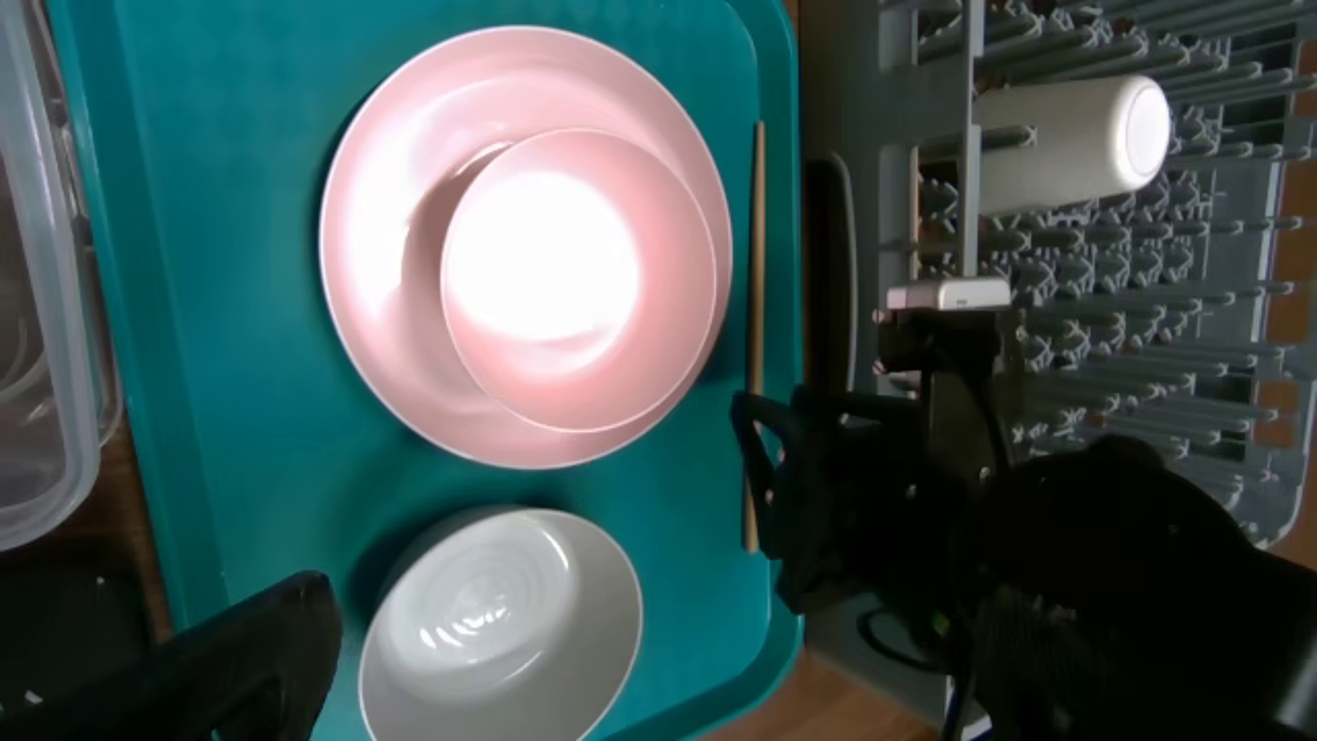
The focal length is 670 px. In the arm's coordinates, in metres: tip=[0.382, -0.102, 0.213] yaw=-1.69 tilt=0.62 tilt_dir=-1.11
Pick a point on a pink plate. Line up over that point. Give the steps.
Pink plate: at (515, 83)
Where the gripper would land: (400, 398)
Error right in the picture: about 0.052 m
Error up in the picture: about 0.129 m
Picture right, in the arm's axes = (cos(yaw), sin(yaw)) = (cos(-1.69), sin(-1.69)) = (-0.119, -0.993)
Picture up, in the arm's axes = (-sin(yaw), cos(yaw)) = (0.993, -0.119)
Move = error right * picture right + error up * picture up = 0.052 * (-0.119, -0.993) + 0.129 * (0.993, -0.119) = (0.122, -0.067) m
Target = tip + move = (0.382, -0.102) + (0.122, -0.067) = (0.504, -0.169) m
Length of the move = sqrt(0.122^2 + (-0.067)^2) = 0.139 m
Lined up to begin with (within 0.02 m)? 0.139 >= 0.02, so no
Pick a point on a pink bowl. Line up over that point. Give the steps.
Pink bowl: at (579, 285)
Where the gripper would land: (400, 398)
Error right in the picture: about 0.083 m
Error up in the picture: about 0.044 m
Picture right, in the arm's axes = (cos(yaw), sin(yaw)) = (cos(-1.69), sin(-1.69)) = (-0.119, -0.993)
Picture up, in the arm's axes = (-sin(yaw), cos(yaw)) = (0.993, -0.119)
Move = error right * picture right + error up * picture up = 0.083 * (-0.119, -0.993) + 0.044 * (0.993, -0.119) = (0.034, -0.088) m
Target = tip + move = (0.382, -0.102) + (0.034, -0.088) = (0.416, -0.190) m
Length of the move = sqrt(0.034^2 + (-0.088)^2) = 0.094 m
Lined up to begin with (within 0.02 m)? 0.094 >= 0.02, so no
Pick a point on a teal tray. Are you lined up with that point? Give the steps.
Teal tray: at (221, 85)
Where the gripper would land: (400, 398)
Error right in the picture: about -0.054 m
Error up in the picture: about 0.114 m
Picture right, in the arm's axes = (cos(yaw), sin(yaw)) = (cos(-1.69), sin(-1.69)) = (-0.119, -0.993)
Picture up, in the arm's axes = (-sin(yaw), cos(yaw)) = (0.993, -0.119)
Move = error right * picture right + error up * picture up = -0.054 * (-0.119, -0.993) + 0.114 * (0.993, -0.119) = (0.120, 0.040) m
Target = tip + move = (0.382, -0.102) + (0.120, 0.040) = (0.502, -0.062) m
Length of the move = sqrt(0.120^2 + 0.040^2) = 0.126 m
Lined up (within 0.02 m)? 0.126 >= 0.02, so no
